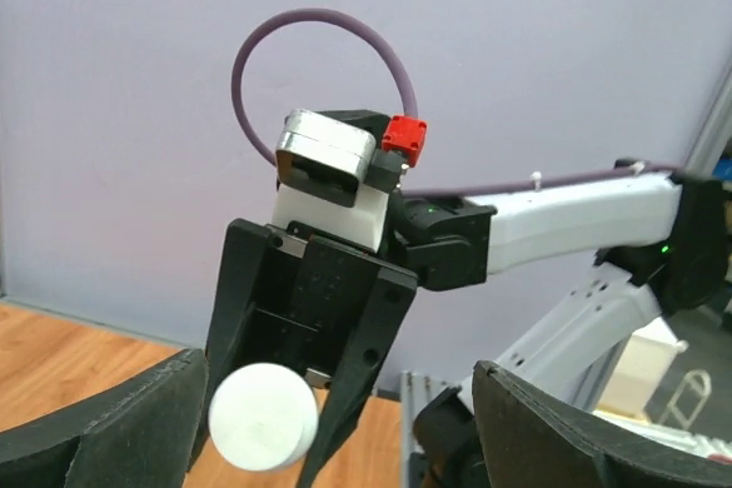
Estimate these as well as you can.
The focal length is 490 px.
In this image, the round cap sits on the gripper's left.
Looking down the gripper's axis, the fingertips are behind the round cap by 0.014 metres.
